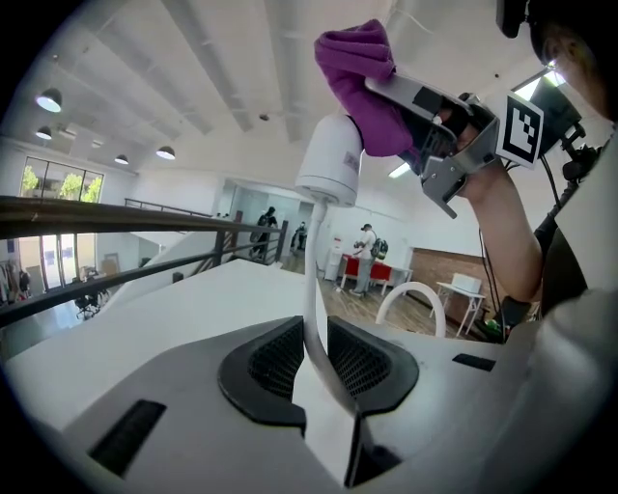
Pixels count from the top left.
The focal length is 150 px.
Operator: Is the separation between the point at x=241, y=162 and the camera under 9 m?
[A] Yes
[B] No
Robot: A
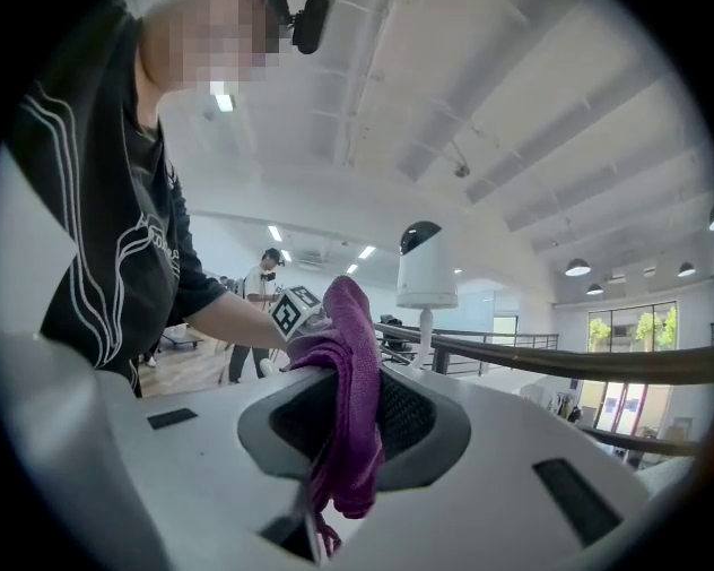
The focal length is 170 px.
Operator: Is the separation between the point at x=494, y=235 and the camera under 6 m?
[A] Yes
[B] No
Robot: A
